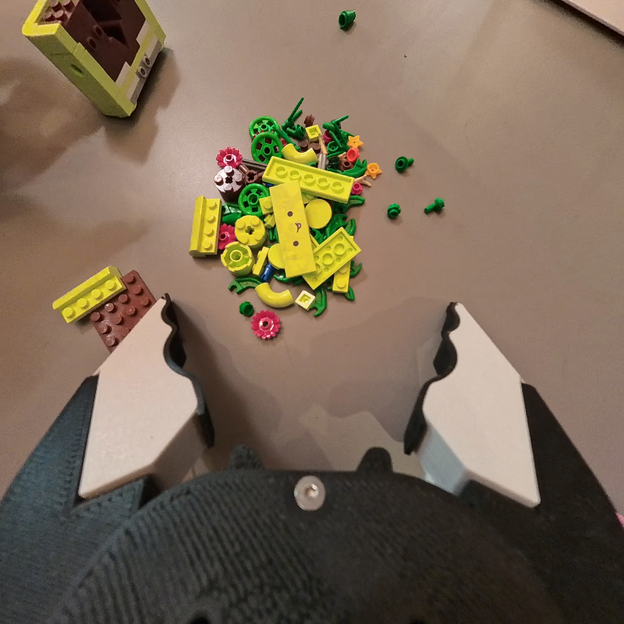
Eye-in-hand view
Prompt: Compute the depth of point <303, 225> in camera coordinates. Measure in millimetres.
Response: 132 millimetres

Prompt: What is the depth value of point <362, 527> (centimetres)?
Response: 4.5 centimetres

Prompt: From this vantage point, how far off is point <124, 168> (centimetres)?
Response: 15.8 centimetres

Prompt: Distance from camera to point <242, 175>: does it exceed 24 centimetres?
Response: no

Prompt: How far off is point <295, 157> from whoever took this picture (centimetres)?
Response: 14.8 centimetres

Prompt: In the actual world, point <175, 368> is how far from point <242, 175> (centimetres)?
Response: 11.3 centimetres

